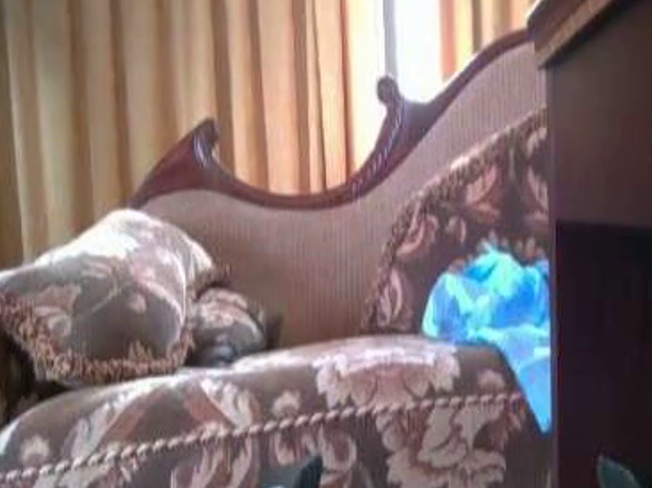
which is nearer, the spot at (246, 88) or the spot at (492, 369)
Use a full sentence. Of the spot at (246, 88) and the spot at (492, 369), the camera is closer to the spot at (492, 369).
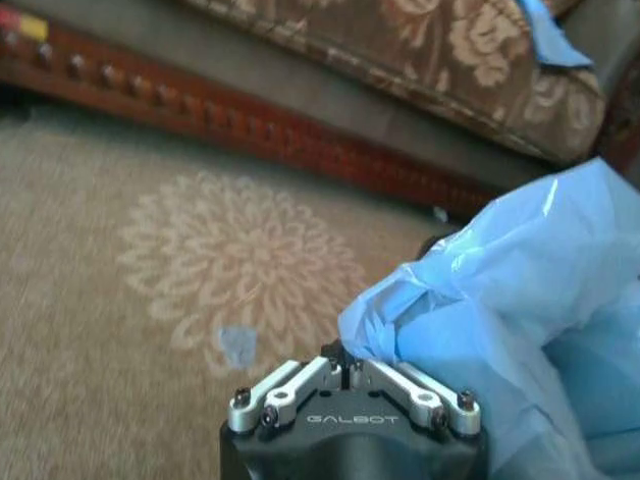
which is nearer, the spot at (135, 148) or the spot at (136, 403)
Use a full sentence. Of the spot at (135, 148) and the spot at (136, 403), the camera is closer to the spot at (136, 403).
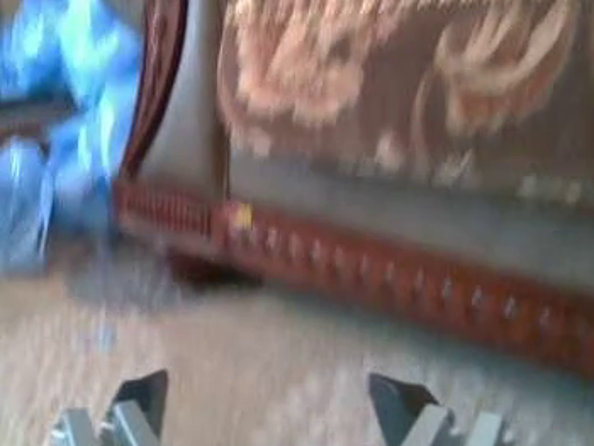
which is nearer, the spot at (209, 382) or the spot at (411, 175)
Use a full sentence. Of the spot at (209, 382) and the spot at (411, 175), the camera is closer to the spot at (411, 175).
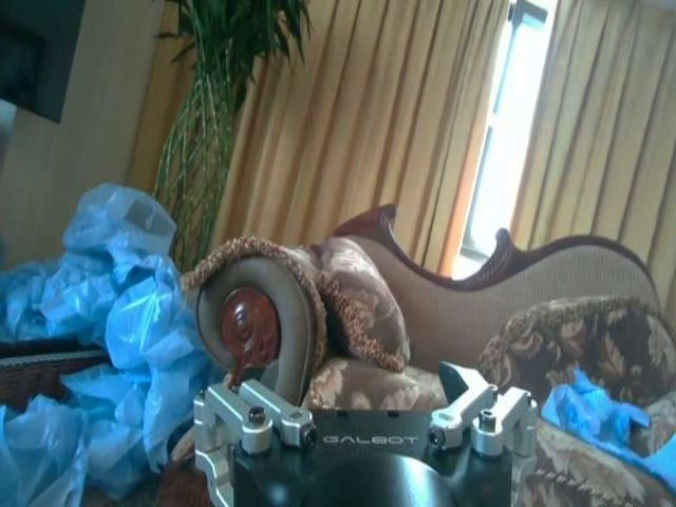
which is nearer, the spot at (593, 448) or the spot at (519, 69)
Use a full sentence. Of the spot at (593, 448) and the spot at (519, 69), the camera is closer to the spot at (593, 448).
